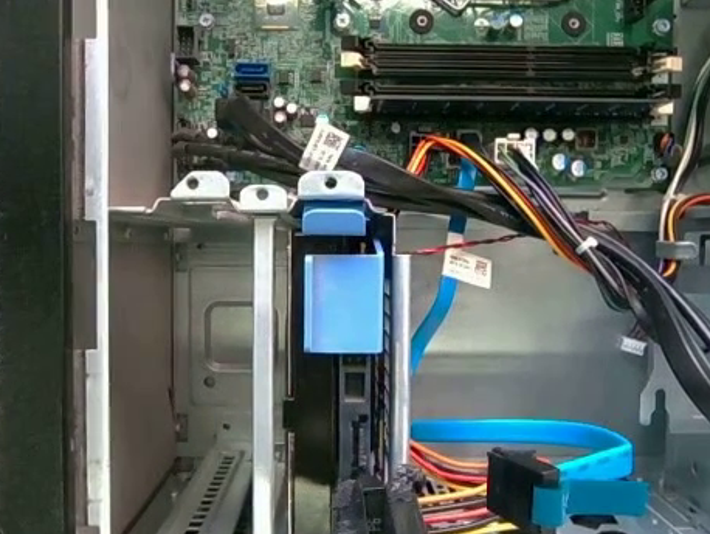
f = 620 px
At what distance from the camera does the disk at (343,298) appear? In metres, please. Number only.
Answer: 0.162
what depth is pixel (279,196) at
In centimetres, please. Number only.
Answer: 16.1
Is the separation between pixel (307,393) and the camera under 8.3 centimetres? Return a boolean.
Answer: False
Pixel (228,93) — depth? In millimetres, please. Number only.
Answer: 295
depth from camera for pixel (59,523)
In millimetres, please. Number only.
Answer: 144
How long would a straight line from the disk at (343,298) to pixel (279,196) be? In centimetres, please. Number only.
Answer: 3.2
